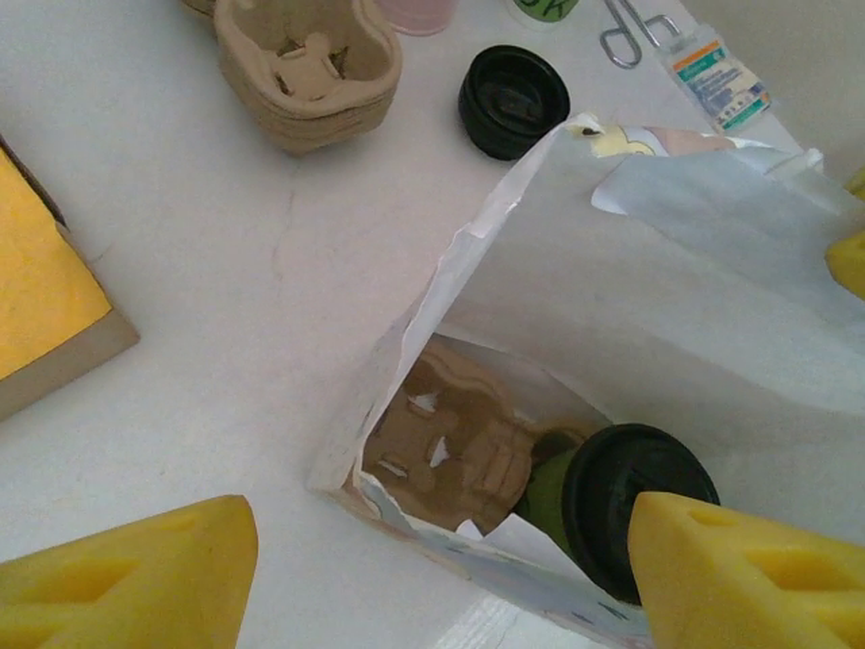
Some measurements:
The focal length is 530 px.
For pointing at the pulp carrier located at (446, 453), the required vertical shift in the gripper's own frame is down.
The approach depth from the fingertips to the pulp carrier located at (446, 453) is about 217 millimeters.
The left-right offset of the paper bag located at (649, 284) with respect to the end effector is 89 millimeters to the right.
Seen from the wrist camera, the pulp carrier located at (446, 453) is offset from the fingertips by 6 millimeters to the right.
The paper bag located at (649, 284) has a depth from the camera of 225 millimeters.
